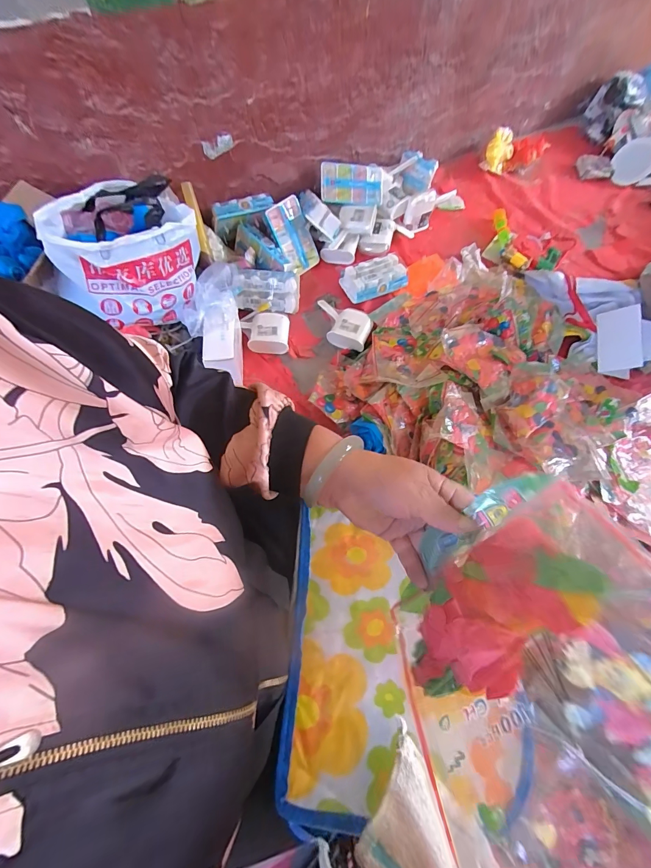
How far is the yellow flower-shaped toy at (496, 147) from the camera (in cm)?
123.6
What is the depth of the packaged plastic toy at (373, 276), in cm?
102.3
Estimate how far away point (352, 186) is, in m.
1.038
